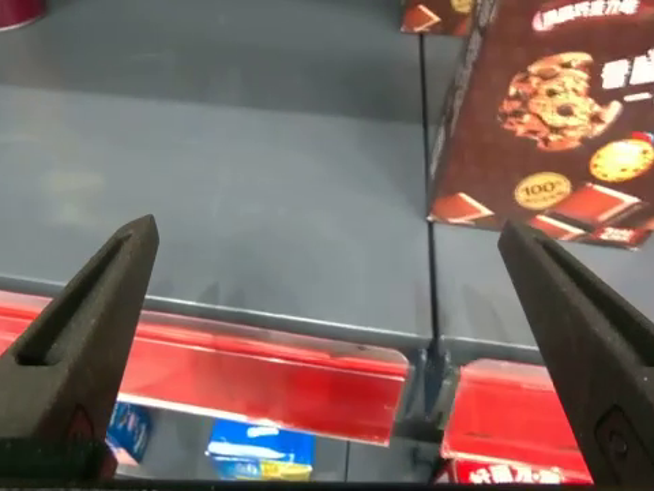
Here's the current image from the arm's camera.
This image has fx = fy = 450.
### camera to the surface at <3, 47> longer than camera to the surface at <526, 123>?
Yes.

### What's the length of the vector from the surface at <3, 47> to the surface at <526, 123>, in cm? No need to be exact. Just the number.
32

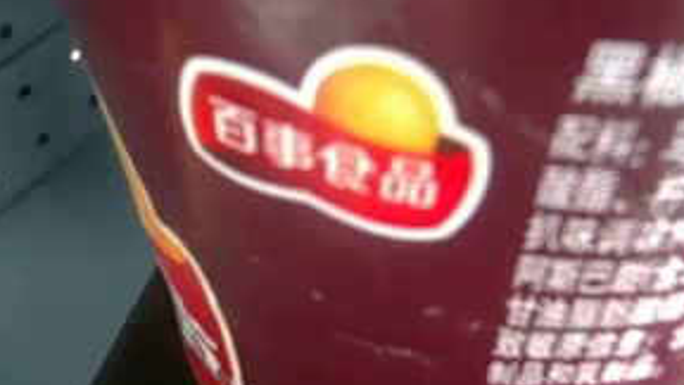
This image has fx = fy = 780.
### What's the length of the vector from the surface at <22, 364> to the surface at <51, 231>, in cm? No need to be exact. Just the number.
5

